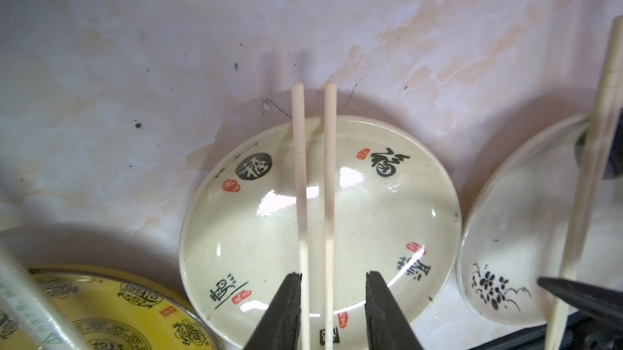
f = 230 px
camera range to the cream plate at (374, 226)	14.2cm
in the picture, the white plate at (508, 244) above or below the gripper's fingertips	Above
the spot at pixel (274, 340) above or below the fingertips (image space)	Below
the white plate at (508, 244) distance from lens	16.6cm
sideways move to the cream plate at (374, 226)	Right: 2.7cm
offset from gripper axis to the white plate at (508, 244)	Right: 12.6cm and down: 4.0cm
